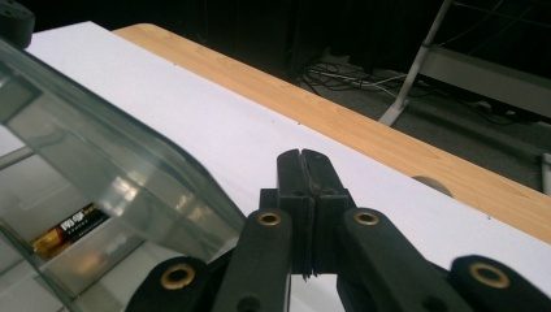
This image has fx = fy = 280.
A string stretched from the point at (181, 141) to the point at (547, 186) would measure 163cm.
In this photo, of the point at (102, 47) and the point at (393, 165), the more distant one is the point at (102, 47).
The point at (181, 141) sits 28cm from the camera.
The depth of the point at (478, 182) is 31cm.
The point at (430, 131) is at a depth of 150cm.
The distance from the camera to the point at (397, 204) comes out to 25cm.
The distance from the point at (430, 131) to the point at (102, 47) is 154cm.
